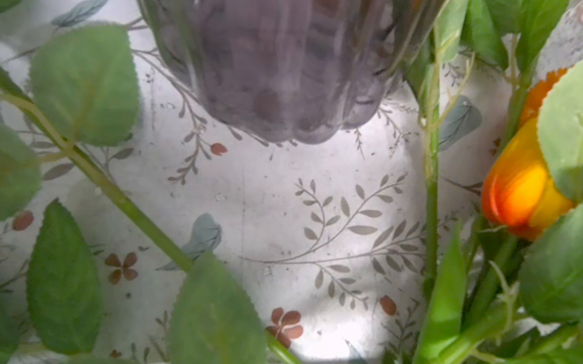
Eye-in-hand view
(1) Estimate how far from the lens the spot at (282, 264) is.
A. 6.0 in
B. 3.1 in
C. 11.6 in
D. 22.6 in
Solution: A. 6.0 in
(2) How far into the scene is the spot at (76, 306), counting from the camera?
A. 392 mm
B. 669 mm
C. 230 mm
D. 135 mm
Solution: D. 135 mm
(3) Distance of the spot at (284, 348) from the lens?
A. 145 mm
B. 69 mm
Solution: A. 145 mm
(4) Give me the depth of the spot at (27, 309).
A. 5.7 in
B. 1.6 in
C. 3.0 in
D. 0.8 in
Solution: A. 5.7 in
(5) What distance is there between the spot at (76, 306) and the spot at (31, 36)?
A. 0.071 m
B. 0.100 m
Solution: B. 0.100 m
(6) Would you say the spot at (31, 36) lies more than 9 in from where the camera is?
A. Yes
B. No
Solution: B. No
